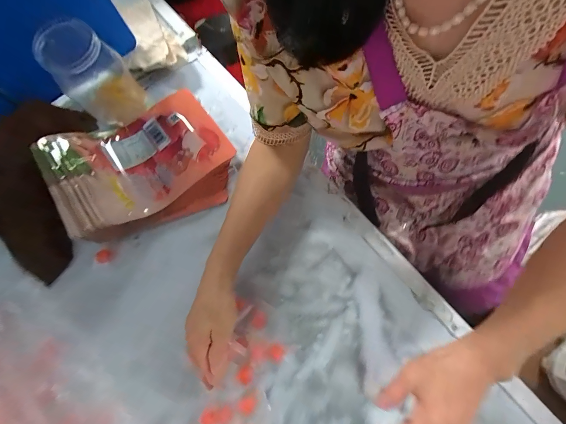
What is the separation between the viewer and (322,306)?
0.399 meters

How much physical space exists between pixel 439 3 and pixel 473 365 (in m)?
0.309

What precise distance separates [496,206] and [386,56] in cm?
33.7

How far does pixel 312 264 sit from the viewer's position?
415mm

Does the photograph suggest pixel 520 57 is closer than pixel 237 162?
Yes

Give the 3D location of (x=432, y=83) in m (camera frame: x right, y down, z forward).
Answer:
(0.126, -0.108, 0.224)

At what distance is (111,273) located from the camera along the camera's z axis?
0.390 meters

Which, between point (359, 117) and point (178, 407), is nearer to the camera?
point (359, 117)

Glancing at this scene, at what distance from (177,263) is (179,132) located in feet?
0.687

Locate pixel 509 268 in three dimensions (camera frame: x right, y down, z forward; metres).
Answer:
(0.387, 0.096, 0.455)

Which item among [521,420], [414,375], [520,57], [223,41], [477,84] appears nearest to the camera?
[520,57]

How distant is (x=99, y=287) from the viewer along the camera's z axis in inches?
14.84

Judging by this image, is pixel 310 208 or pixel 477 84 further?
pixel 310 208

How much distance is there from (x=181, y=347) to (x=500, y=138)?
0.486m

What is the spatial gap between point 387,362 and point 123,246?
0.428 m

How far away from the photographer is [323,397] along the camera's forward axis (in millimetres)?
368

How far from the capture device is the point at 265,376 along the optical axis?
0.373m

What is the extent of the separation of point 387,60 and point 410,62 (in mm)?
24

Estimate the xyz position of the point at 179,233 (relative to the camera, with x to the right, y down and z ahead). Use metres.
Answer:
(-0.165, 0.034, 0.423)

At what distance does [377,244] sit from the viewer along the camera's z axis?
0.416 meters

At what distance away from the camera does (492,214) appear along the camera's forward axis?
42.7 cm

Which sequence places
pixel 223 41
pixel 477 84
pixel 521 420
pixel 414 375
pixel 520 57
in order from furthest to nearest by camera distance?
pixel 223 41, pixel 521 420, pixel 414 375, pixel 477 84, pixel 520 57

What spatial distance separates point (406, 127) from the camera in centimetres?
29.6
